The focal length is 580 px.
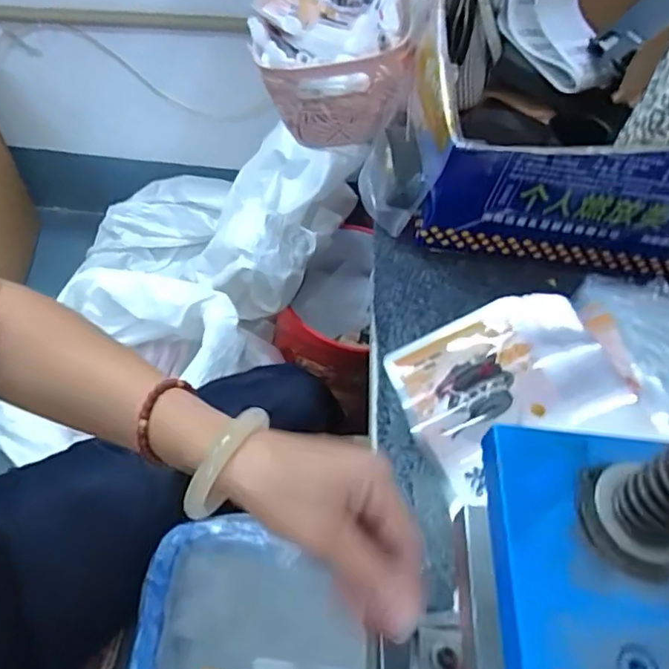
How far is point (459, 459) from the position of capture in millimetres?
435

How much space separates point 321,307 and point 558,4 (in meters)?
0.583

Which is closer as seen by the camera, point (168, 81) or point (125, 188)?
point (168, 81)

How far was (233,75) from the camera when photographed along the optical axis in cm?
105.7

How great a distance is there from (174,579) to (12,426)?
39.7cm

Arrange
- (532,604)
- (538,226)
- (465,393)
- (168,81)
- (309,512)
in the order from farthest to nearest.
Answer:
(168,81)
(538,226)
(465,393)
(309,512)
(532,604)

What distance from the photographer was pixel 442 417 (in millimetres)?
448

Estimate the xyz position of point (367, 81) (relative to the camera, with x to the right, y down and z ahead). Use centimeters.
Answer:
(3.1, -24.0, 53.8)

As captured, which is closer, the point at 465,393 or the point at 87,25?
the point at 465,393

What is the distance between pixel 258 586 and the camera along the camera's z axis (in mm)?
539

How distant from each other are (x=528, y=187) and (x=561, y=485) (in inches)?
13.26

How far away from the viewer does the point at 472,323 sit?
47.2 cm

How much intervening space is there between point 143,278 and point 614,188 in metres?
0.690

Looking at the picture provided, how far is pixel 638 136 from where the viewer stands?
46.8 cm

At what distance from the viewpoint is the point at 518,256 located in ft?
1.804

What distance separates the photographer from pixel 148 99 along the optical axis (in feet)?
3.620

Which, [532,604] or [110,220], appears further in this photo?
[110,220]

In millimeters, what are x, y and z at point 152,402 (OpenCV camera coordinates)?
(-108, 40, 342)

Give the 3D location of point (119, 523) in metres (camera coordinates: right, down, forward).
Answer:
(-0.203, 0.176, 0.556)

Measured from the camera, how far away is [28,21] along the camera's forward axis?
3.174 feet

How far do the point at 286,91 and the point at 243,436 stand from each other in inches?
14.69

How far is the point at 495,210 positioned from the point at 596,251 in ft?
0.363

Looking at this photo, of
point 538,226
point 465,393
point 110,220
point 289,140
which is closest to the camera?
point 465,393
